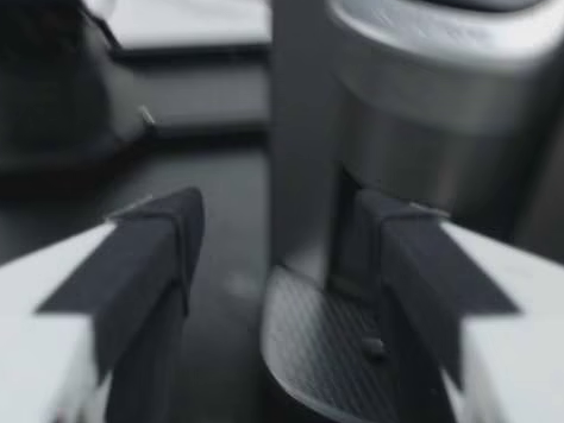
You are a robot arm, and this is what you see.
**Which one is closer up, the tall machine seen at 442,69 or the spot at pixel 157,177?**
The tall machine seen at 442,69

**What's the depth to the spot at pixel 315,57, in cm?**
42.7 cm

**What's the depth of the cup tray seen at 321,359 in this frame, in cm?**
49.8 cm

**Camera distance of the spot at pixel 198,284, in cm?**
58.6 cm

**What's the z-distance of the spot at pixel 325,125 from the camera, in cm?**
45.2 cm

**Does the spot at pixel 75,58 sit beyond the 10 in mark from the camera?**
Yep

